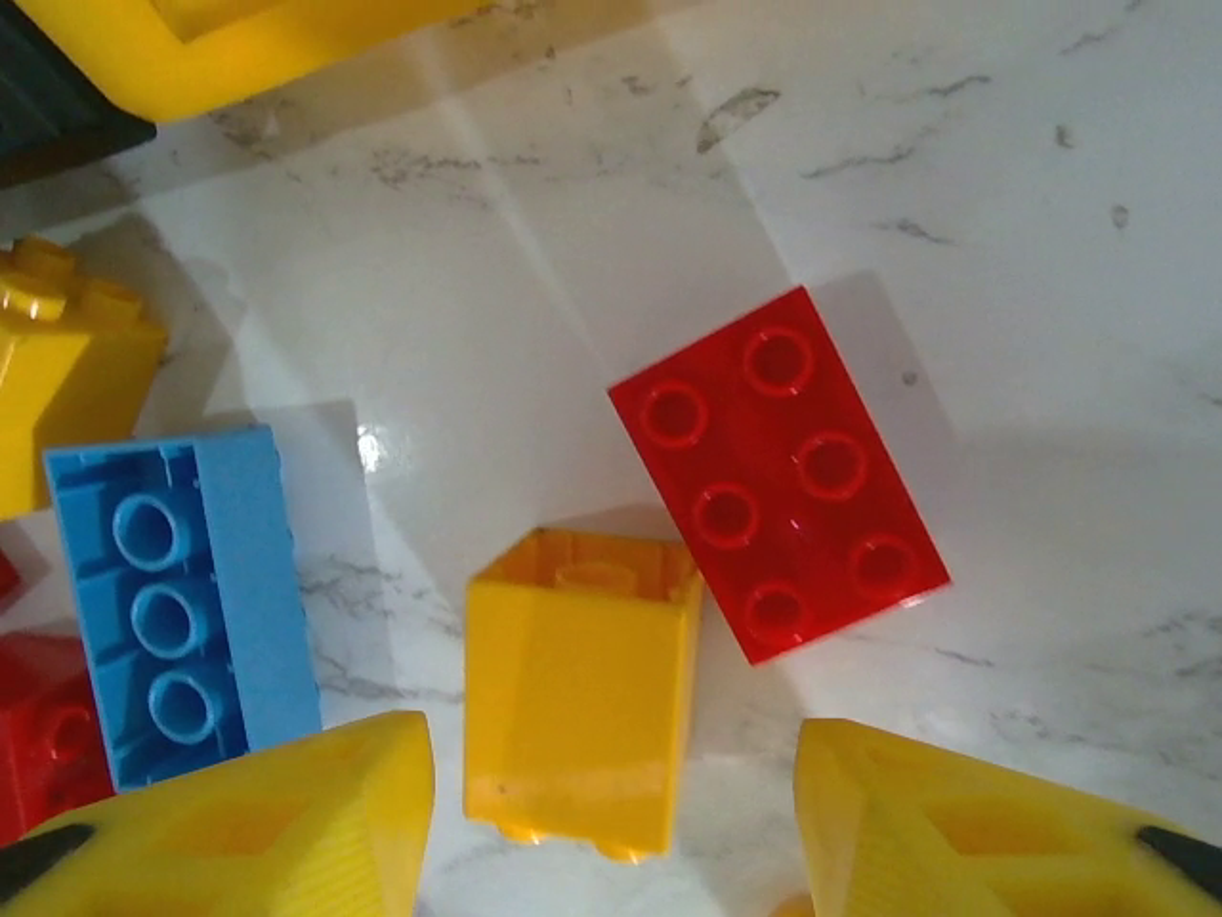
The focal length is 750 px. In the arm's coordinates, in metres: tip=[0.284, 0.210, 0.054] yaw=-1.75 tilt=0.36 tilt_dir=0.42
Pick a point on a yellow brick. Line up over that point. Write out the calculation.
Yellow brick: at (585, 688)
Where the gripper would land: (633, 711)
Offset right in the picture: about -0.007 m
Offset up in the picture: about 0.003 m
Picture right, in the arm's axes = (cos(yaw), sin(yaw)) = (cos(-1.75), sin(-1.75)) = (-0.178, -0.984)
Picture up, in the arm's axes = (-sin(yaw), cos(yaw)) = (0.984, -0.178)
Move = offset right * picture right + offset up * picture up = -0.007 * (-0.178, -0.984) + 0.003 * (0.984, -0.178) = (0.004, 0.006) m
New position = tip + move = (0.284, 0.210) + (0.004, 0.006) = (0.288, 0.216) m
Length of the move = sqrt(0.004^2 + 0.006^2) = 0.007 m
Lined up already (within 0.02 m)? 0.007 < 0.02, so yes
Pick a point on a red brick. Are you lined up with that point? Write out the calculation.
Red brick: at (778, 503)
Where the gripper would land: (633, 711)
Offset right in the picture: about 0.019 m
Offset up in the picture: about 0.029 m
Picture right, in the arm's axes = (cos(yaw), sin(yaw)) = (cos(-1.75), sin(-1.75)) = (-0.178, -0.984)
Picture up, in the arm's axes = (-sin(yaw), cos(yaw)) = (0.984, -0.178)
Move = offset right * picture right + offset up * picture up = 0.019 * (-0.178, -0.984) + 0.029 * (0.984, -0.178) = (0.025, -0.024) m
New position = tip + move = (0.284, 0.210) + (0.025, -0.024) = (0.309, 0.186) m
Length of the move = sqrt(0.025^2 + (-0.024)^2) = 0.035 m
Lined up (within 0.02 m)? 0.035 >= 0.02, so no
